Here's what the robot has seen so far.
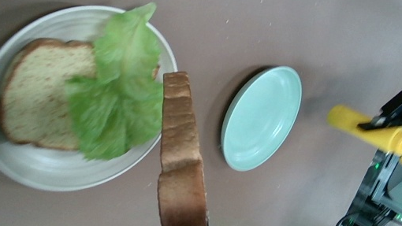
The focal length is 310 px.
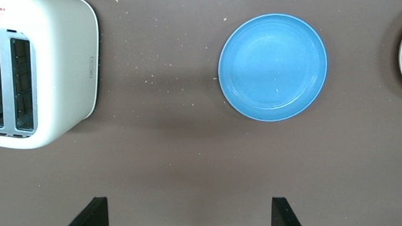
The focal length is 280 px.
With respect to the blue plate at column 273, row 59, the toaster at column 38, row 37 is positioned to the left in the frame.
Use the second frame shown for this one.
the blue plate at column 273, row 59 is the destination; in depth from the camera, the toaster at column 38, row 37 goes farther
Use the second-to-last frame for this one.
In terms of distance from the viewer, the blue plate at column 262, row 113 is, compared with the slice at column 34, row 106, farther.
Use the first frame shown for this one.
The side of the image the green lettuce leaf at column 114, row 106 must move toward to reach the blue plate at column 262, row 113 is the right.
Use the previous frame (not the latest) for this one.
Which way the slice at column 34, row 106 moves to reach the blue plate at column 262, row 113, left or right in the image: right.
